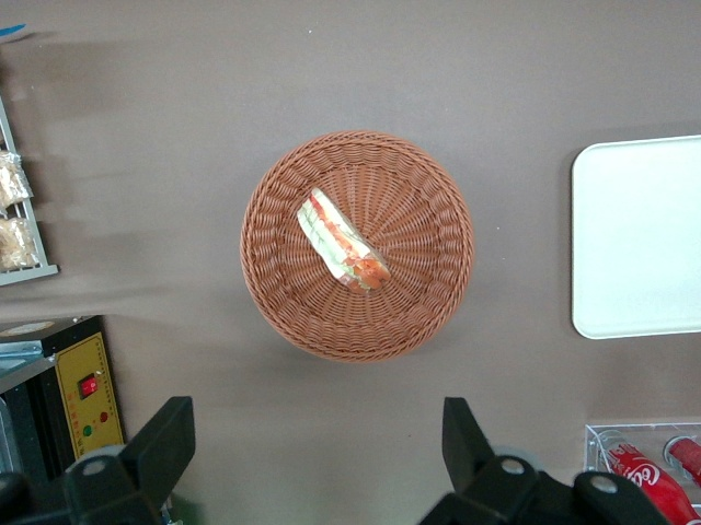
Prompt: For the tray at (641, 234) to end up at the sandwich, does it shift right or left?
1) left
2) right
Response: 1

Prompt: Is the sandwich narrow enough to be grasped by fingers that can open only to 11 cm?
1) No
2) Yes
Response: 2

